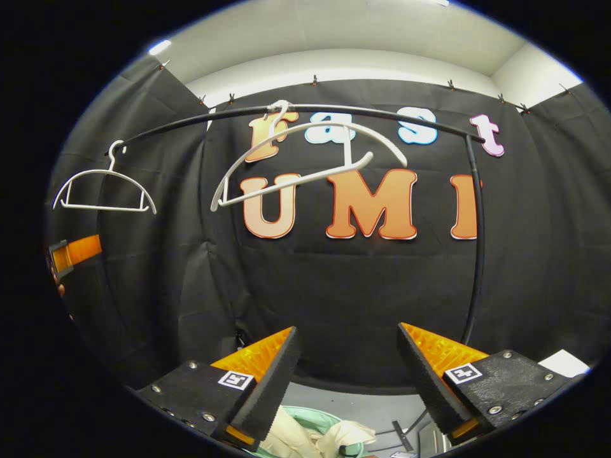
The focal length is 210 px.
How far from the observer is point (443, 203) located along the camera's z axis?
73.9 centimetres

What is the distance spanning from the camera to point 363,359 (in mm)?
850

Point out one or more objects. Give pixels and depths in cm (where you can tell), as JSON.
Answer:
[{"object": "green hamper", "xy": [309, 416]}, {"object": "rail", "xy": [378, 114], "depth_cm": 33.6}]

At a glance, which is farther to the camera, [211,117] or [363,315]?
[363,315]

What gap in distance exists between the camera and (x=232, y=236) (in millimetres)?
1070

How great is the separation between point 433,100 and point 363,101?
1.437 feet

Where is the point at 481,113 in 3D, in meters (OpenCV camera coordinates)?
(1.052, -0.873, 0.702)

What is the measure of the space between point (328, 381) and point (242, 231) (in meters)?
1.158

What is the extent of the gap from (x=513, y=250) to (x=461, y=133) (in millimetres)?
845

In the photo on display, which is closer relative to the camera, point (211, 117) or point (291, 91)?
point (211, 117)

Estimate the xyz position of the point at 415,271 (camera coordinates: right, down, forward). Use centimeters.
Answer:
(46.9, 21.1, 76.2)

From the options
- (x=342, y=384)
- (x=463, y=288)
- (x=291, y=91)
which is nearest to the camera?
(x=463, y=288)

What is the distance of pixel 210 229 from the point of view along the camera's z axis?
1057 mm

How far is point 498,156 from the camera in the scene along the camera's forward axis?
66.9 centimetres

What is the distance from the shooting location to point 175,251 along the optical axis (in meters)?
0.880

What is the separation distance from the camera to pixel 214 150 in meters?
1.067

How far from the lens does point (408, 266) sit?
0.773 metres

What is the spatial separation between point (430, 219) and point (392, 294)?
0.412 metres
